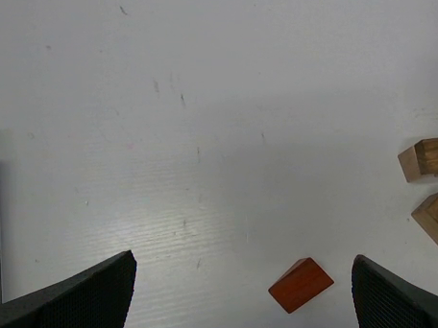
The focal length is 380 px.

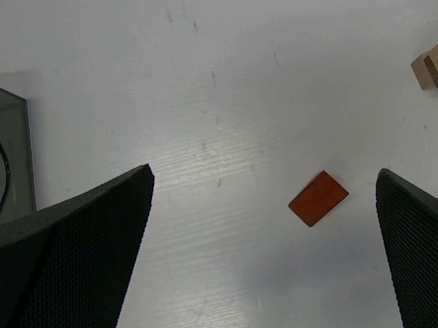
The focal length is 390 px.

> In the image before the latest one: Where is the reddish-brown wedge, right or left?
Right.
